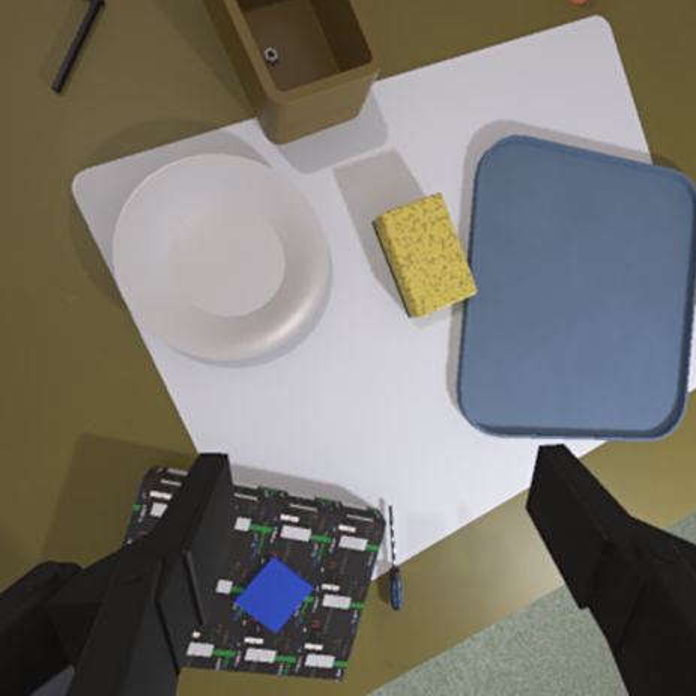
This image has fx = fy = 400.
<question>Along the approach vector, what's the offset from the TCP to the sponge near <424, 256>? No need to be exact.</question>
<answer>11 inches.</answer>
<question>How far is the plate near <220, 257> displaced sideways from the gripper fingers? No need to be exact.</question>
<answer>Left by 5 inches.</answer>
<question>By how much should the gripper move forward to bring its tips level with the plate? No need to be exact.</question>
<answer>10 inches.</answer>
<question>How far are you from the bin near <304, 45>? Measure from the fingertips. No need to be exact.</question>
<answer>15 inches.</answer>
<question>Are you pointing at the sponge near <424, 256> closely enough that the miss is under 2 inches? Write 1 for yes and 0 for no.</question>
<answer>0</answer>
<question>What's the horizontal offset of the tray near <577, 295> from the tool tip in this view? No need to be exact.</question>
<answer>Right by 9 inches.</answer>
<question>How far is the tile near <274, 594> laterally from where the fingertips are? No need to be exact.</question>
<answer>Left by 3 inches.</answer>
